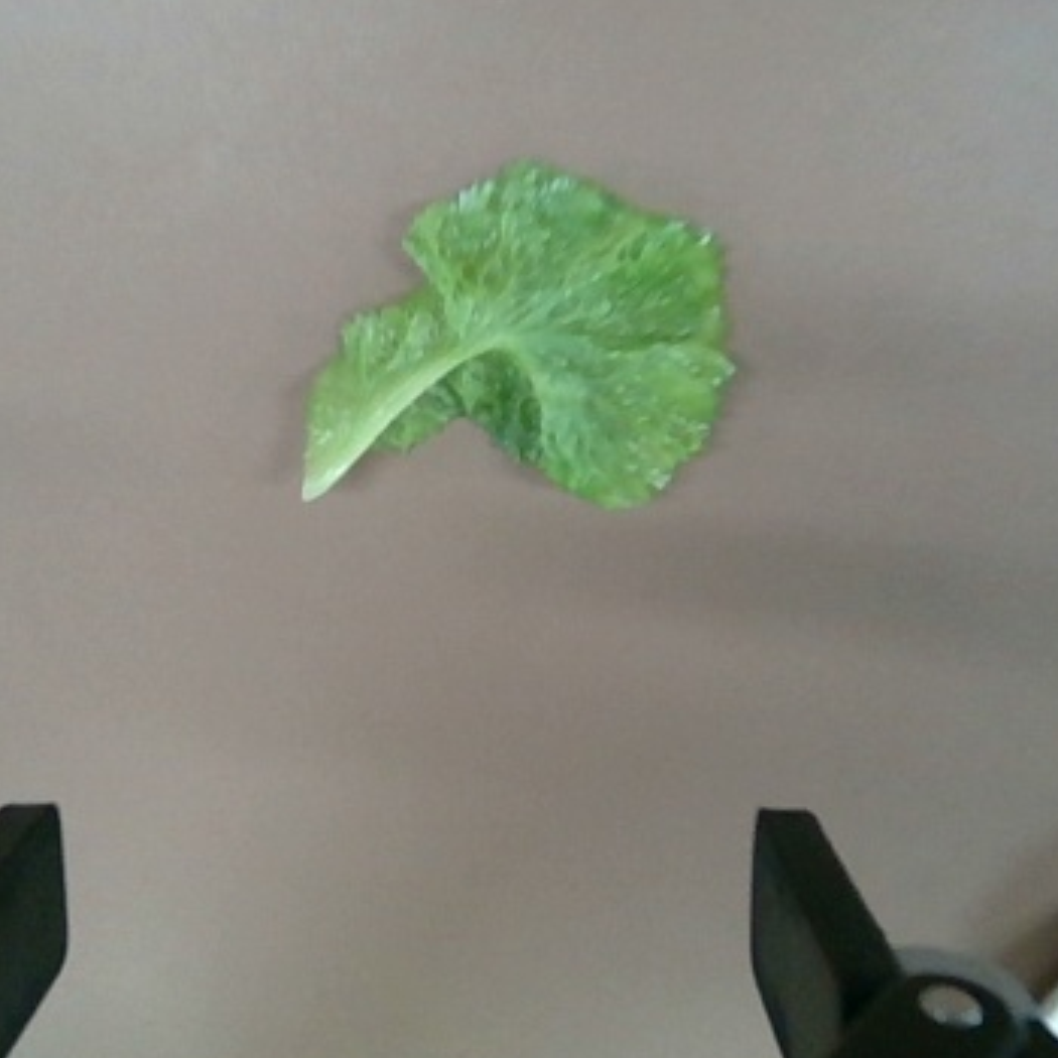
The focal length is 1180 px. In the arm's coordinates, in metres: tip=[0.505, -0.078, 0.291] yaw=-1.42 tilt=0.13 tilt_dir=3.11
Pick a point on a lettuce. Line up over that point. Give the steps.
Lettuce: pixel (563, 327)
Spot straight below the gripper: (471, 429)
Gap right in the picture ≈ 0.035 m
Gap up in the picture ≈ 0.040 m
Picture right, in the arm's axes = (cos(yaw), sin(yaw)) = (cos(-1.42), sin(-1.42)) = (0.150, -0.989)
Picture up, in the arm's axes = (-sin(yaw), cos(yaw)) = (0.989, 0.150)
Move = gap right * picture right + gap up * picture up = 0.035 * (0.150, -0.989) + 0.040 * (0.989, 0.150) = (0.045, -0.029) m
New position = tip + move = (0.505, -0.078) + (0.045, -0.029) = (0.550, -0.107) m
Distance to move = sqrt(0.045^2 + (-0.029)^2) = 0.054 m
Already lined up (within 0.02 m)? 0.054 >= 0.02, so no
